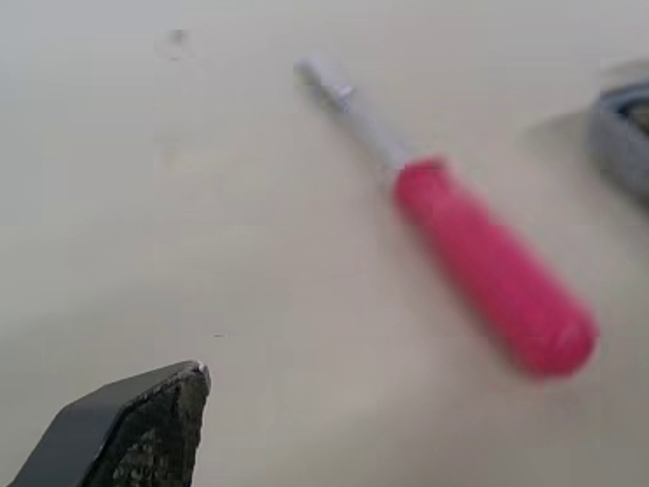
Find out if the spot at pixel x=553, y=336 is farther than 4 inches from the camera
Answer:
Yes.
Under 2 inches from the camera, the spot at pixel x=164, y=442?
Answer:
No.
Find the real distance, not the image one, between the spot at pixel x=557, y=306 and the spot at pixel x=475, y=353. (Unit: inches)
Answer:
About 1.0 inches.
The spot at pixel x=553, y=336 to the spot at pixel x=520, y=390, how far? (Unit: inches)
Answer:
About 0.7 inches.
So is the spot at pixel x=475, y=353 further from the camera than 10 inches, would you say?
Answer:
No.
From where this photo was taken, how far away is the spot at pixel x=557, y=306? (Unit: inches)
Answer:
About 6.9 inches.
